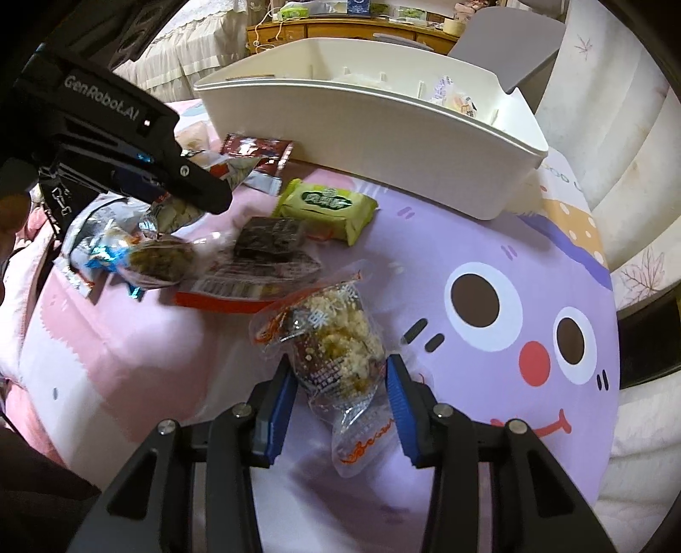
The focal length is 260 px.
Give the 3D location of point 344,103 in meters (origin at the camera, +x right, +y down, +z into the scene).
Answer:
(0.002, -0.129, 0.144)

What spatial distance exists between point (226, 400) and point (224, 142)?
0.23m

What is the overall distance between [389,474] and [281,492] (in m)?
0.06

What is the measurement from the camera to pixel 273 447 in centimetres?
6.9

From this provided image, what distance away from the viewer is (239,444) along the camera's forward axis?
6.4 centimetres

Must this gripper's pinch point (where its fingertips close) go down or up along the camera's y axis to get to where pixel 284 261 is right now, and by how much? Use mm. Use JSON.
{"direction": "up", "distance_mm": 54}

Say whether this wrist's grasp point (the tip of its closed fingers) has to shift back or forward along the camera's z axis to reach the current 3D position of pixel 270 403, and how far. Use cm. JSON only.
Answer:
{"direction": "back", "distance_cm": 4.7}

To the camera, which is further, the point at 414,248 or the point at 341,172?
the point at 341,172

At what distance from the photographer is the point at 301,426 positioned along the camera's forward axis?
12.8 centimetres

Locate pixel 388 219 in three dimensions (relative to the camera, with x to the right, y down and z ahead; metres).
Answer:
(0.036, -0.056, 0.190)

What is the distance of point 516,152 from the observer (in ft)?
0.39

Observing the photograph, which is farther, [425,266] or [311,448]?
[425,266]

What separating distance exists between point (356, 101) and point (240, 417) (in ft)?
0.61

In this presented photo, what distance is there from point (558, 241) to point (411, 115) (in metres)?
0.19

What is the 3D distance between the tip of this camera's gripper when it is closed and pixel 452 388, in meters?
0.07

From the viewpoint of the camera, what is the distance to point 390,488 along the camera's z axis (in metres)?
0.11

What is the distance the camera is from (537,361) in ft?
0.46

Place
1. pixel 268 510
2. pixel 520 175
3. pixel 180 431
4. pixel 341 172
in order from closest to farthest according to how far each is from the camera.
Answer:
pixel 180 431, pixel 268 510, pixel 520 175, pixel 341 172

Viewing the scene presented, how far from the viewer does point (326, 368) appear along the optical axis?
4.20 inches

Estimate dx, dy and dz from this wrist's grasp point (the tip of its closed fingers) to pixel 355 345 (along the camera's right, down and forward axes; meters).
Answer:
(0.005, -0.014, -0.019)

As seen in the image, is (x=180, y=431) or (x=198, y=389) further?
(x=198, y=389)

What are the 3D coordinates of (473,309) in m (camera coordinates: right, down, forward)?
(0.088, 0.011, 0.159)

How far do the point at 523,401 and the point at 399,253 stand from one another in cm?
13.6

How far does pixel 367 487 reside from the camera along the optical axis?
11.3 cm

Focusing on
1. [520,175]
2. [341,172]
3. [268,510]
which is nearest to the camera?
[268,510]

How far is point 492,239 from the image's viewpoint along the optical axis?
7.29 inches

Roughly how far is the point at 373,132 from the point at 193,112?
0.36 m
